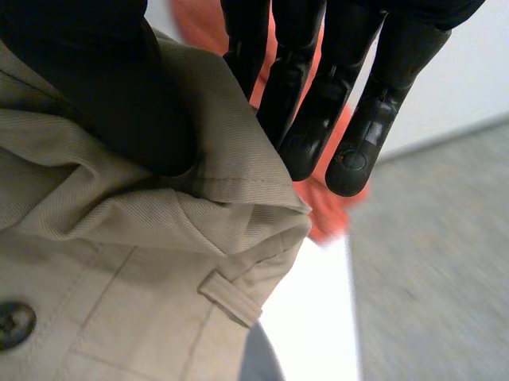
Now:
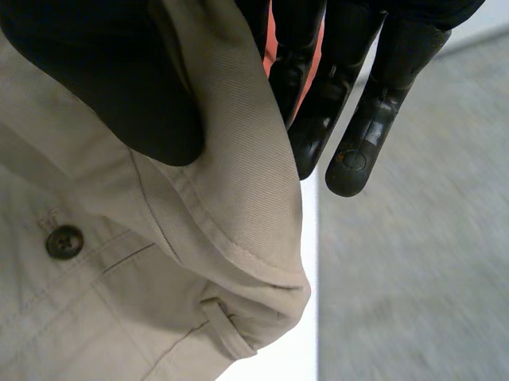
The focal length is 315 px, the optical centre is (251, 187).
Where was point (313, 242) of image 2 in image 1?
[355, 362]
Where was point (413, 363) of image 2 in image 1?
out of view
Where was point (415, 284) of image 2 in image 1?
out of view
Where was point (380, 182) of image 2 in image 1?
[428, 282]
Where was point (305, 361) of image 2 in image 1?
out of view
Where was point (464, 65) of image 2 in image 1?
[507, 142]
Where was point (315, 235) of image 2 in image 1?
[355, 351]
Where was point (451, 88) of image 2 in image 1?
[496, 169]
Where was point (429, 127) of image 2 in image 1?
[478, 215]
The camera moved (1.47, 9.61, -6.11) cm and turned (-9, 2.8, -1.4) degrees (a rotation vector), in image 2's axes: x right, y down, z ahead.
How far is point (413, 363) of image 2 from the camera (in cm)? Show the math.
In image 1: out of view, so can't triangulate
Depth by eye ≈ 43.8 cm
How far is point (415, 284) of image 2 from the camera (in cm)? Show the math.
In image 1: out of view, so can't triangulate
Depth by eye ≈ 49.4 cm
